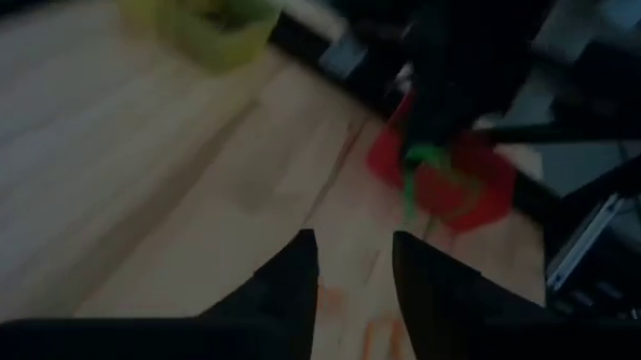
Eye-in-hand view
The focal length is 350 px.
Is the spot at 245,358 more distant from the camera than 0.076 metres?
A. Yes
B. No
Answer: B.
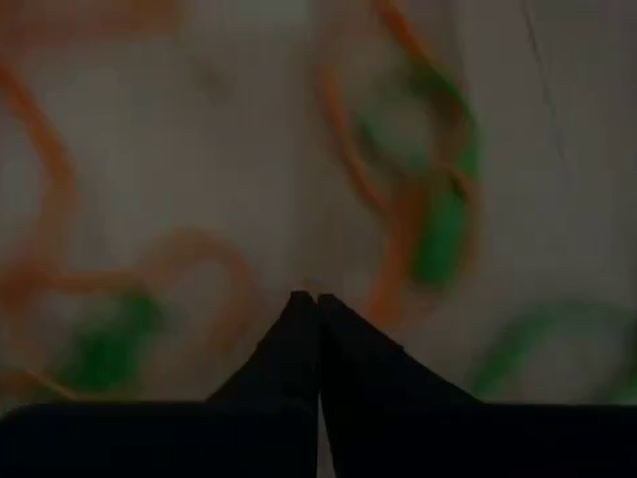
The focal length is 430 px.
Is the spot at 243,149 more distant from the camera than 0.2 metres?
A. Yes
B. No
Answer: B.
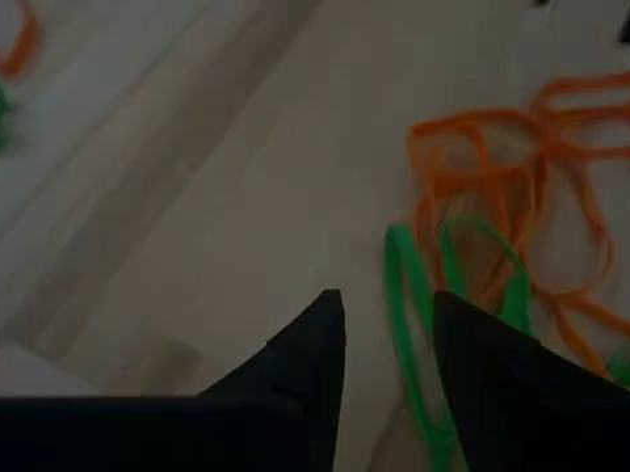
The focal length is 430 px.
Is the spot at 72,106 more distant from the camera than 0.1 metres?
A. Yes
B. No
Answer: A.
